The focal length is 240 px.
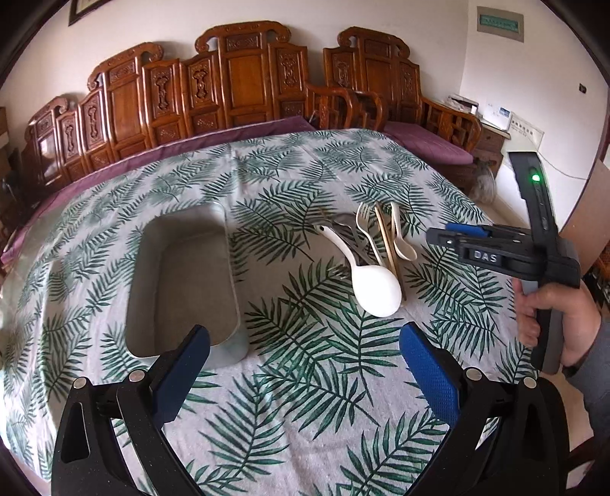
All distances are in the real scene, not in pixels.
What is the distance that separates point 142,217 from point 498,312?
0.626 m

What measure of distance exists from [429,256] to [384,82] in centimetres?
140.3

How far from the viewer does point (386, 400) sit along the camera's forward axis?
0.607 feet

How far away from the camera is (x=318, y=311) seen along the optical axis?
25.4 centimetres

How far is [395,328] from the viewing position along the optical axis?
9.36 inches

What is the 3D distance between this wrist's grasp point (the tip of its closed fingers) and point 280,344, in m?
0.112

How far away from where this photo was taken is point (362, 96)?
78.4 cm

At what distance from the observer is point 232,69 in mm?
891

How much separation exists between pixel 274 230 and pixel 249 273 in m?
0.084

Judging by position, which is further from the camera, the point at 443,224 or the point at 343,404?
the point at 443,224

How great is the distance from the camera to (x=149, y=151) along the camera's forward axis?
936 millimetres

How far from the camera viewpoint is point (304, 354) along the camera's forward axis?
22.0 centimetres

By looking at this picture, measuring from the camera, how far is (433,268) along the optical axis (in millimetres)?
296

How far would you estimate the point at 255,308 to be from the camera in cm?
25.5

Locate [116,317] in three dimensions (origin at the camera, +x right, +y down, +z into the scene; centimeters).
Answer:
(-25.0, 7.7, 23.0)

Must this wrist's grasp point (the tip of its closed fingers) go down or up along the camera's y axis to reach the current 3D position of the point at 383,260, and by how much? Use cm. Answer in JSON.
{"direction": "up", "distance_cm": 3.4}

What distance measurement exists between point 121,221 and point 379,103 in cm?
90.0

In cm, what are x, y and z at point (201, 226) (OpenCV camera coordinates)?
(-14.9, -4.8, 31.3)

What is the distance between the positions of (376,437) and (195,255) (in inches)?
12.03

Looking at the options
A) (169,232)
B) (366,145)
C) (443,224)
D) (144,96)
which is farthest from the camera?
(144,96)

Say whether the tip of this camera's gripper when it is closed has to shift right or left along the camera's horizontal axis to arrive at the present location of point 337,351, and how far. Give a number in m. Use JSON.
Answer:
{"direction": "right", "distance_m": 0.033}

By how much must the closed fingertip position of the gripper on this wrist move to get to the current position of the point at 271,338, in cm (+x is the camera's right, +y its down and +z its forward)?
(-3.4, 4.6, 10.0)

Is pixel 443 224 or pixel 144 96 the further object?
pixel 144 96

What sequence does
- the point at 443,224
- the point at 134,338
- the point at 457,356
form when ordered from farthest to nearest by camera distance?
the point at 443,224 → the point at 457,356 → the point at 134,338

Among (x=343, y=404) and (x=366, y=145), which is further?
(x=366, y=145)

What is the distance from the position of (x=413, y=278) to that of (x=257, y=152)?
473 millimetres

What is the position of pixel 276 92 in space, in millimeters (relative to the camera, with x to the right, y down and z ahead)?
(-152, -905, 1030)
